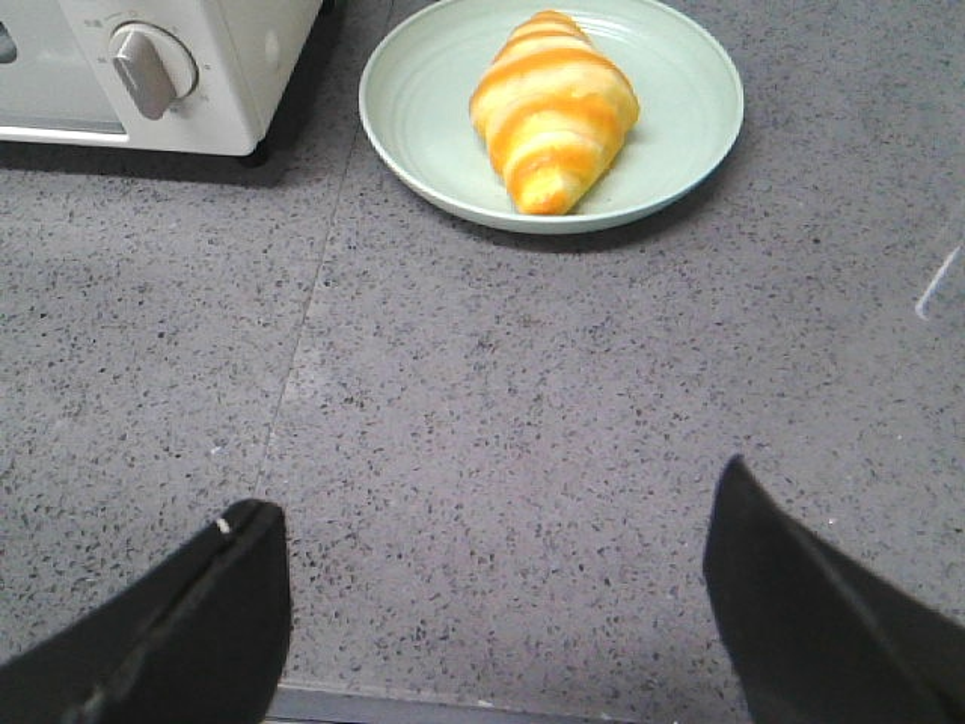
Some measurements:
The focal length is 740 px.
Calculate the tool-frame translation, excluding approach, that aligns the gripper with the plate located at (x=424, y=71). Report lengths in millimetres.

left: 36, up: 67

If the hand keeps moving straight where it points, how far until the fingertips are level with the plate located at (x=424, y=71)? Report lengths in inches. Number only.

13.7

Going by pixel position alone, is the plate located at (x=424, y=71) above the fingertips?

yes

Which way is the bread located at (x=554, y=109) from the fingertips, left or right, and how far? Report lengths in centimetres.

right: 3.1

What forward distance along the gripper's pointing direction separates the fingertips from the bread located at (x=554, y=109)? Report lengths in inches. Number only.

10.5

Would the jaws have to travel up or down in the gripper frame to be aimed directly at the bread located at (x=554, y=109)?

up

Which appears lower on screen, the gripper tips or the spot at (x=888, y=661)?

the spot at (x=888, y=661)

